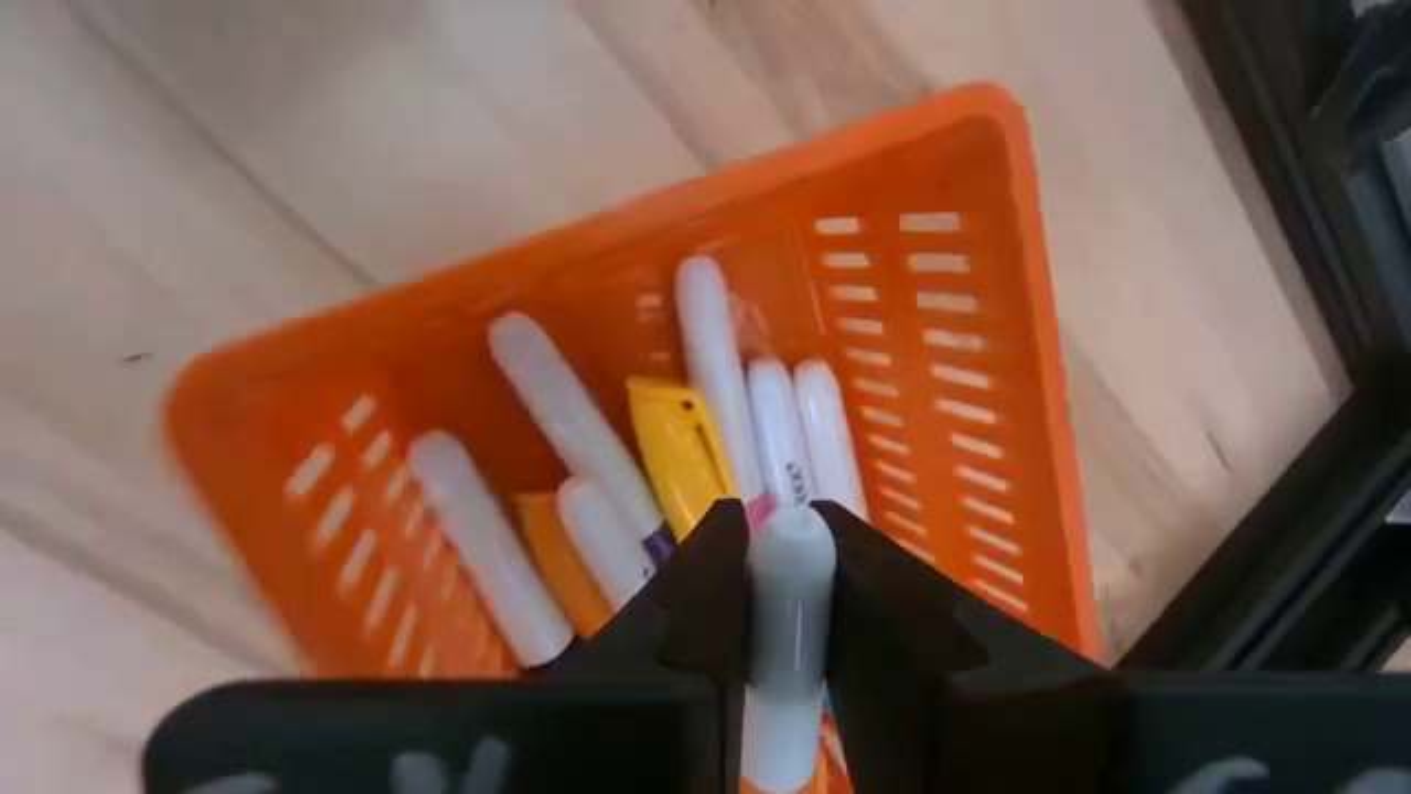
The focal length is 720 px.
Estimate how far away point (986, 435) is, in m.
0.129
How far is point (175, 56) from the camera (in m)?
0.112
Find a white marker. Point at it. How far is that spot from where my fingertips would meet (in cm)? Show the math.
Where the fingertips would meet: at (777, 522), depth ~ 10.9 cm
White marker: at (536, 631), depth ~ 14.3 cm
Ahead = object depth - fingertip depth = 14.3 - 10.9 = 3.4 cm
Right of the fingertips ~ -4.5 cm
Down from the fingertips ~ 2.8 cm
Total distance = sqrt(ahead**2 + right**2 + down**2) = sqrt(3.4**2 + (-4.5)**2 + 2.8**2) = 6.3 cm
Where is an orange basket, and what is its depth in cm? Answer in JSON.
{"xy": [869, 230], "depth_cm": 13.0}
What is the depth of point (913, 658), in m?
0.064
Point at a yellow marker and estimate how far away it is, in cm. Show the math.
Position in the image: (677, 437)
Edges: (645, 461), (720, 440)
Span in pixels = sqrt((720 - 645)**2 + (461 - 440)**2) = 78 px
Actual span ~ 1.5 cm
Distance = focal length * actual span / span in pixels = 720 * 1.5 / 78 = 13.8 cm
